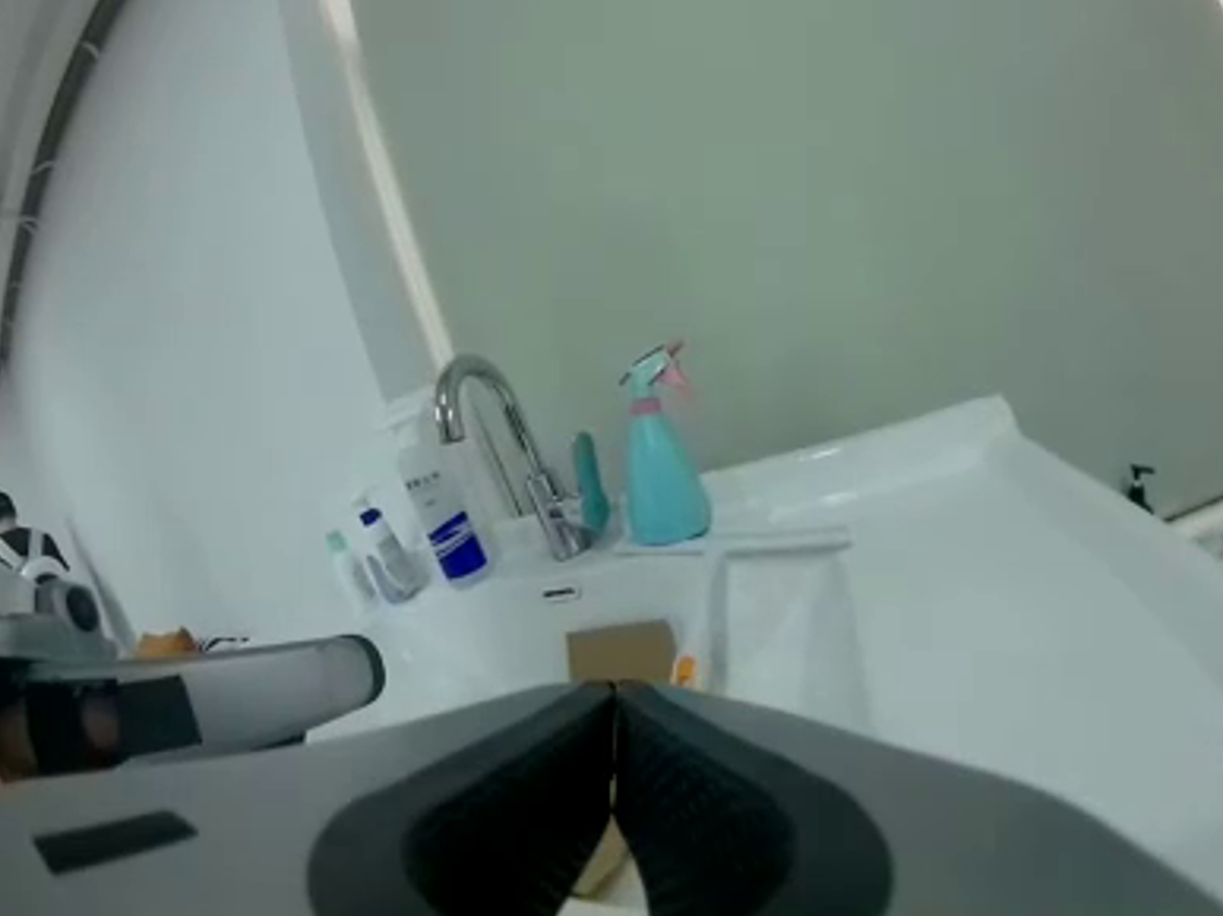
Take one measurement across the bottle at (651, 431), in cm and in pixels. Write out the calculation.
Physical size ≈ 19.4 cm
Edges: (638, 360), (673, 543)
Apparent size = sqrt((673 - 638)^2 + (543 - 360)^2) = 186 px
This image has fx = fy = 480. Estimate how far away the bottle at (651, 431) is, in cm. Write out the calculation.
Distance = focal length * physical size / apparent size = 480 * 19.4 / 186 = 50.1 cm
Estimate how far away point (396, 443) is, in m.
0.569
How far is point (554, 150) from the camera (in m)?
0.699
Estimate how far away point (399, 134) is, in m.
0.775
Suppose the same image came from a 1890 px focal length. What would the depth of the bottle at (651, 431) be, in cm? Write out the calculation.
Distance = focal length * physical size / apparent size = 1890 * 19.4 / 186 = 197.1 cm
